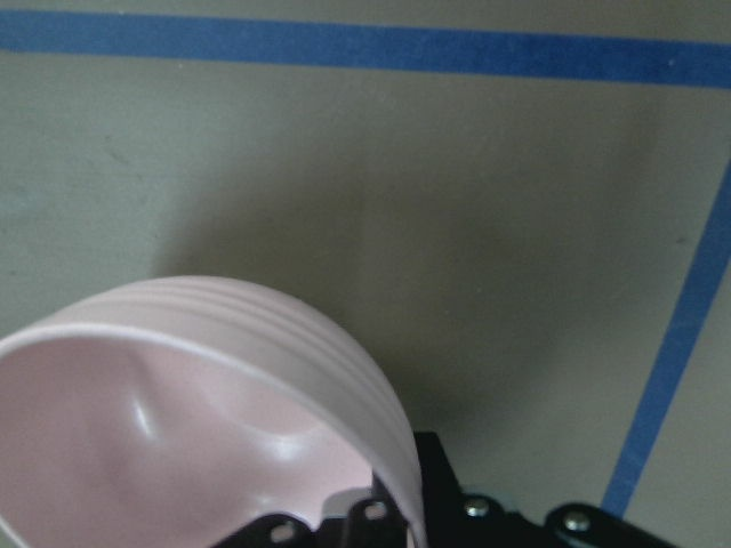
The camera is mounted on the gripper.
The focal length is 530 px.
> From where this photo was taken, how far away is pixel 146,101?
14.1 cm
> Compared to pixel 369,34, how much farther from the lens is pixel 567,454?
5.8 cm
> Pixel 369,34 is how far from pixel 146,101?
6.2 cm
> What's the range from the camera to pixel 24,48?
13.7 cm
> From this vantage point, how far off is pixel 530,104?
13.3 cm
